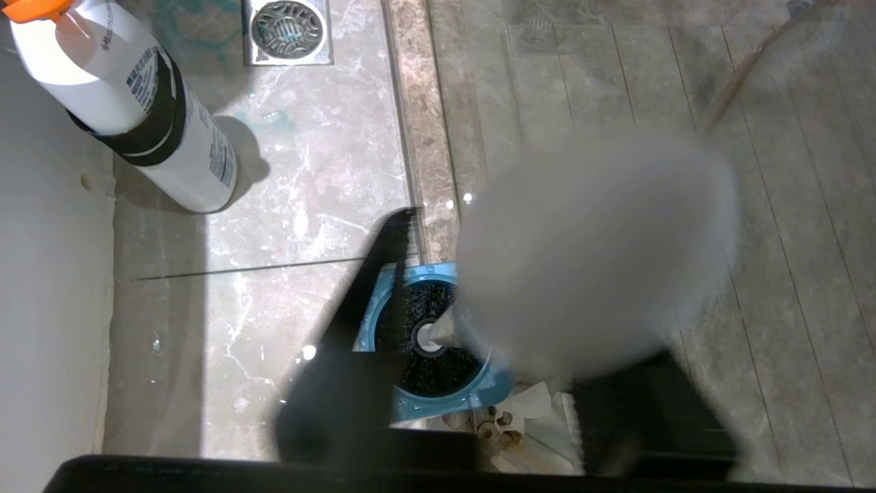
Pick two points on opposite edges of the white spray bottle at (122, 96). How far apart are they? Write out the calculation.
True size ≈ 7.6 cm
Opposite edges: (86, 131), (168, 53)
Apparent size = √((168 - 86)² + (131 - 53)²) = 113 px
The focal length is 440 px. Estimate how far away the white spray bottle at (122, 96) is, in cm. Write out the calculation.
Depth = focal length · true size / apparent size = 440 · 7.6 / 113 = 29.6 cm
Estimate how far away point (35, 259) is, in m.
0.335
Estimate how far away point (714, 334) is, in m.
0.510
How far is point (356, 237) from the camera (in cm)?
47.7
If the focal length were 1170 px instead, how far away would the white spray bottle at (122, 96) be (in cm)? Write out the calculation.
Depth = focal length · true size / apparent size = 1170 · 7.6 / 113 = 78.7 cm
